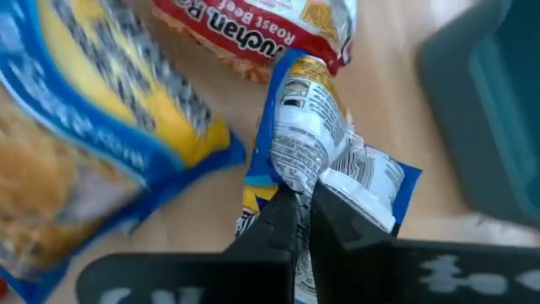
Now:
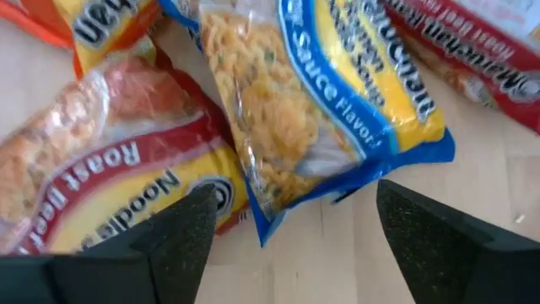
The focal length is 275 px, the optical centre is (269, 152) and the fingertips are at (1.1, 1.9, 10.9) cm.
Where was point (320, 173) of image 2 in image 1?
[93, 213]
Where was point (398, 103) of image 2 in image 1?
[172, 121]
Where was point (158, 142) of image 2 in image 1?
out of view
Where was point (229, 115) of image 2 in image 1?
out of view
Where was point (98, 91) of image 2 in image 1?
out of view
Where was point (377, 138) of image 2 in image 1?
[154, 162]
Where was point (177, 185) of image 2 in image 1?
out of view
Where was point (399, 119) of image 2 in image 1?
[176, 137]
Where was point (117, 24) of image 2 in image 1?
out of view
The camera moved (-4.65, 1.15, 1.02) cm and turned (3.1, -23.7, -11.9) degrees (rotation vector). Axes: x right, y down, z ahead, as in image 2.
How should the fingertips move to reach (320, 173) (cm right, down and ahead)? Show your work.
Same point in image 1: (93, 213)
Lens distortion: small
Without the rotation = (93, 213) rotated by (-3.1, 23.7, 11.9) degrees = (216, 197)
Disparity in x = 216 - 320 = -104 px
Pixels from centre = 216 - 269 = -53 px
Depth = (focal length × move right - pixels from centre × move ahead) / disparity = (275 × (-4.65) - (-53) × 1.02) / (-104) = (-1278.75 - (-54.06)) / (-104) = -1224.69 / (-104) = 11.8 cm
Right of the camera = (x - centre x) × depth / focal length = (320 - 269) × 11.8 / 275 = 2.2 cm
Down from the camera = (y - centre y) × depth / focal length = (173 - 152) × 11.8 / 275 = 0.9 cm
Offset = (right, down, depth) - fingertips = (2.2, 0.9, 11.8) - (1.1, 1.9, 10.9) = (1.1, -1.0, 0.9) cm
Would closing now pinch that exact spot? maybe
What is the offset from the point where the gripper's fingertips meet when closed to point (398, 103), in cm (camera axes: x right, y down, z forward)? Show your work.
Same point in image 1: (172, 121)
Lens distortion: small
Without the rotation = (172, 121) rotated by (-3.1, 23.7, 11.9) degrees = (295, 131)
Disparity in x = 295 - 398 = -103 px
Pixels from centre = 295 - 269 = 26 px
Depth = (focal length × move right - pixels from centre × move ahead) / disparity = (275 × (-4.65) - 26 × 1.02) / (-103) = (-1278.75 - 26.52) / (-103) = -1305.27 / (-103) = 12.7 cm
Right of the camera = (x - centre x) × depth / focal length = (398 - 269) × 12.7 / 275 = 6.0 cm
Down from the camera = (y - centre y) × depth / focal length = (103 - 152) × 12.7 / 275 = -2.3 cm
Offset = (right, down, depth) - fingertips = (6.0, -2.3, 12.7) - (1.1, 1.9, 10.9) = (4.9, -4.2, 1.8) cm
Would closing now pinch that exact spot? no
